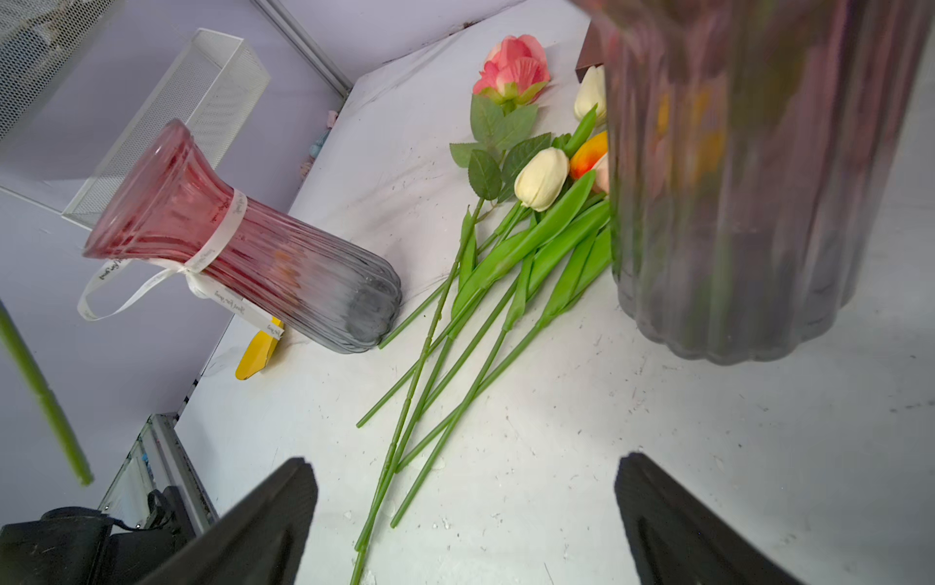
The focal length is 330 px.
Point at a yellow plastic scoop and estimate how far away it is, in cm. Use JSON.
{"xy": [258, 354], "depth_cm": 45.0}
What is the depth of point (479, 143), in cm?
36.7
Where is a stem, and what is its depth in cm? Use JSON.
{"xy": [491, 356], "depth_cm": 25.8}
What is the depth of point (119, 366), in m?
0.55
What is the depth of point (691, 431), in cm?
18.1
